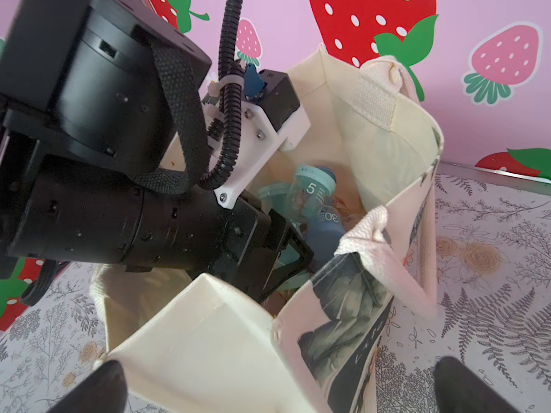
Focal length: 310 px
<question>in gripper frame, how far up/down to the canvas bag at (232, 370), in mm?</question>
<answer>94 millimeters down.</answer>
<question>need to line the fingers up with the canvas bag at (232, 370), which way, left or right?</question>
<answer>Left.</answer>
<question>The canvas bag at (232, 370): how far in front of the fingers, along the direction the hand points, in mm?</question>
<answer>73 millimeters.</answer>
